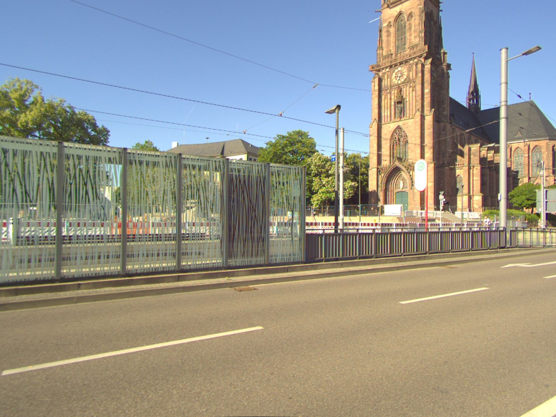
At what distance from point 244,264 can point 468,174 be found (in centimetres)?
7467

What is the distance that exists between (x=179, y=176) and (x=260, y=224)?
248 centimetres

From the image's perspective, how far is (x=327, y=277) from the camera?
29.5ft

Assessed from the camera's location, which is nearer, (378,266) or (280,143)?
(378,266)

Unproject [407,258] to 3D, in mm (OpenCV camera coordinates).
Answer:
(4452, 1649, 12034)

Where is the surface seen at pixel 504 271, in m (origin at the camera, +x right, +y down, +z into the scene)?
(6.34, 1.72, 9.97)

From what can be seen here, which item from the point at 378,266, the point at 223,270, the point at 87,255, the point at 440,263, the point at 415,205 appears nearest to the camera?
the point at 87,255

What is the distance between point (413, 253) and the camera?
12333mm

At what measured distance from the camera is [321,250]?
33.5 ft

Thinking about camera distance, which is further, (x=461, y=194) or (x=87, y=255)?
(x=461, y=194)

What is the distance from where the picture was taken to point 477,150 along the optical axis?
71664 mm

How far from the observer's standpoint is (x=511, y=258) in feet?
44.4

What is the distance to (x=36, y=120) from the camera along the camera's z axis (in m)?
46.9

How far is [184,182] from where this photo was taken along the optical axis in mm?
7890

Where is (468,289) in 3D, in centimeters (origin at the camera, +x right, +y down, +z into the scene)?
(398, 164, 740)

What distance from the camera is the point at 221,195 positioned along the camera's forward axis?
27.7ft

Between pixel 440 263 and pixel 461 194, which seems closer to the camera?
pixel 440 263

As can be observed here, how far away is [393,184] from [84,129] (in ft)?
197

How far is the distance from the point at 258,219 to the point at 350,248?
3.40 meters

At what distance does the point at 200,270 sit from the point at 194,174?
2192 millimetres

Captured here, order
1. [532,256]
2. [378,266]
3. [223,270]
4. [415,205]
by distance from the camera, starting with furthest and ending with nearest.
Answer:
[415,205], [532,256], [378,266], [223,270]

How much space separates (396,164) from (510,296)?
69017 millimetres

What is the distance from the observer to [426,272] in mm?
9757
